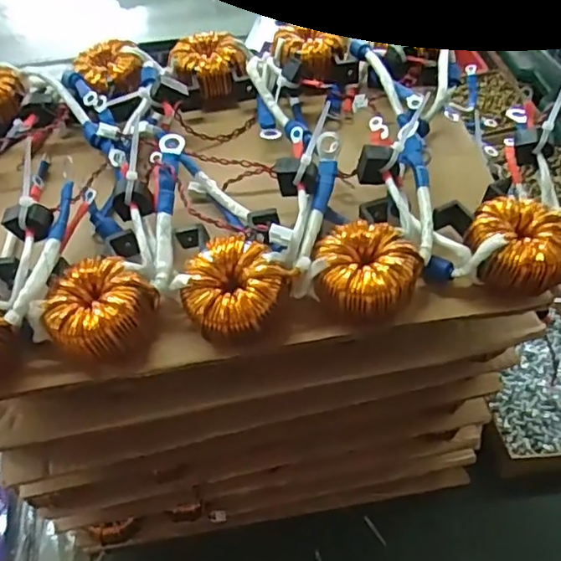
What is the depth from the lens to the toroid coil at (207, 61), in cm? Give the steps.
Edge pixels: (168, 65), (245, 65)
True size parallel to the image plane ≈ 6.4 cm
Apparent size = 245 − 168 = 77 px
Focal length ≈ 600 px
Distance = focal length × true size ÷ apparent size = 600 × 6.4 ÷ 77 = 49.9 cm
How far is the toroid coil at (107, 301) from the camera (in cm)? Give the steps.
Edge pixels: (43, 307), (157, 307)
True size parallel to the image plane ≈ 6.7 cm
Apparent size = 157 − 43 = 114 px
Distance = focal length × true size ÷ apparent size = 600 × 6.7 ÷ 114 = 35.3 cm
